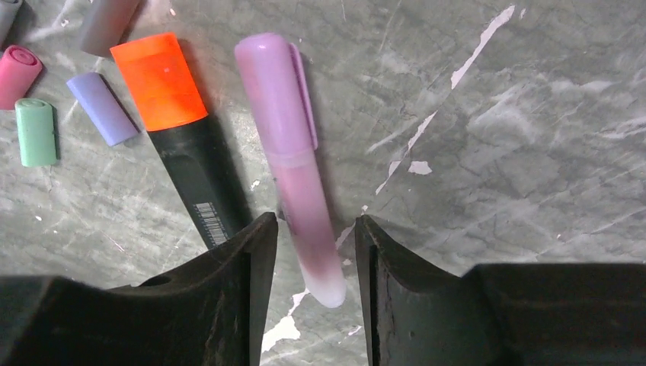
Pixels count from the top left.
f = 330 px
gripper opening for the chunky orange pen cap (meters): 0.024
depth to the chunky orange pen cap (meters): 0.118
